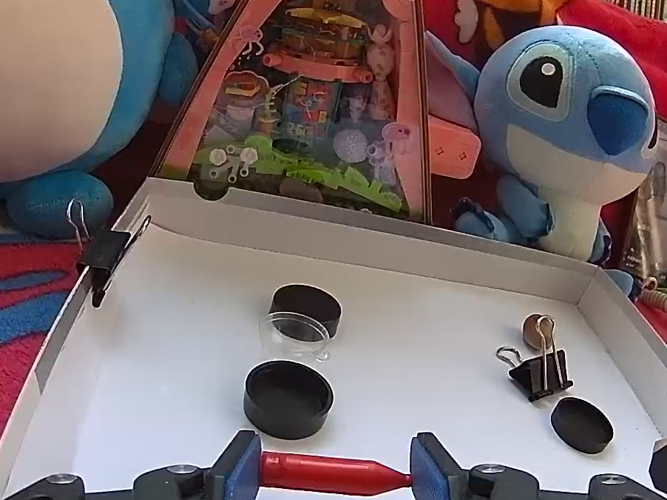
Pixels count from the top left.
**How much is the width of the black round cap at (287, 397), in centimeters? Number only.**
3.3

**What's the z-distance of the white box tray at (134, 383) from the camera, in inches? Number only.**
8.1

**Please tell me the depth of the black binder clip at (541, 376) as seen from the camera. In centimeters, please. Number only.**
26.8

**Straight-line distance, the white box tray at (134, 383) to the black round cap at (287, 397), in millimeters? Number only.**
60

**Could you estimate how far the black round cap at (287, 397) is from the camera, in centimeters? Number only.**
21.1

